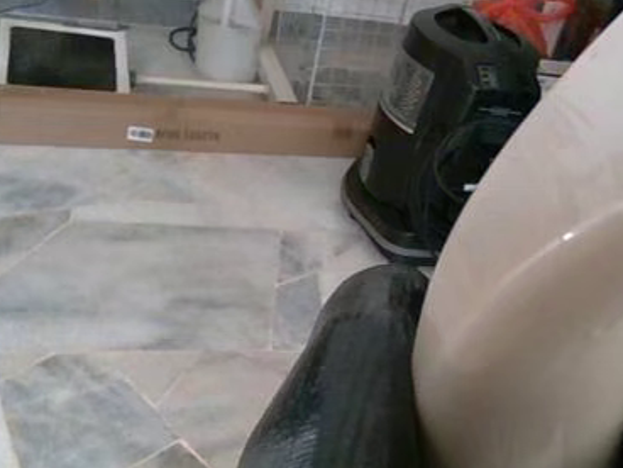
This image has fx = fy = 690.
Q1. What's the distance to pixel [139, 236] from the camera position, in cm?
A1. Maybe 121.9 cm.

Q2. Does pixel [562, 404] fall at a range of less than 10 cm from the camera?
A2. yes

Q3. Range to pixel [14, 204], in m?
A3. About 1.229 m.

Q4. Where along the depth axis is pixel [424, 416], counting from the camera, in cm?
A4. The camera is 6.5 cm from pixel [424, 416].

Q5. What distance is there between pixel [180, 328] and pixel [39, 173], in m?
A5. I get 0.457 m.

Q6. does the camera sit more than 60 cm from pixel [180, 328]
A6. yes

